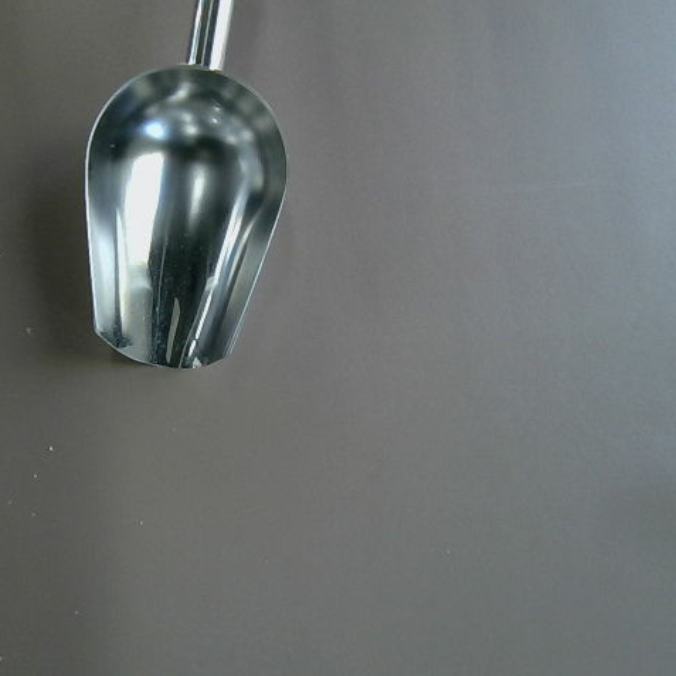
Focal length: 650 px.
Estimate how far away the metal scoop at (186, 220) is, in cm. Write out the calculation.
True span ≈ 14.8 cm
Edge pixels: (186, 63), (186, 367)
Apparent span = 367 - 63 = 304 px
Distance from the camera = focal length · true span / apparent span = 650 · 14.8 / 304 = 31.6 cm
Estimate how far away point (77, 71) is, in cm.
35.6
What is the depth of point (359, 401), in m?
0.356
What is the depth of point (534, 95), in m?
0.368
